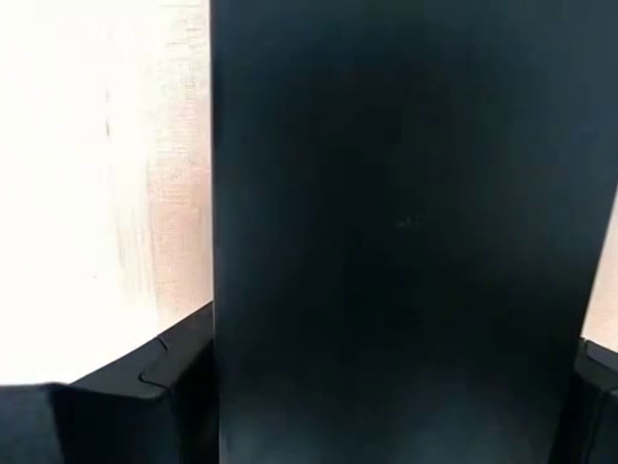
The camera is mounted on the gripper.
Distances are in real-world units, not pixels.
How far is point (283, 337) located from point (363, 340)? Use a full sentence.
Point (363, 340) lies at a distance from point (283, 337) of about 13 mm.
Quick check: how far is point (260, 284) from point (49, 79)? Use a full sentence.
Point (260, 284) and point (49, 79) sit about 72 mm from each other.
So how far away from us is point (363, 340) in this picture? Use a full sentence.
The range from the camera to point (363, 340) is 65 mm.
Please report the distance between the lens and point (449, 267). Use a full sentence.
The camera's distance to point (449, 267) comes out to 61 mm.
Work out how far point (32, 146) is from point (449, 267). Use a full sentence.
Going straight from point (32, 146) to point (449, 267) covers 96 mm.
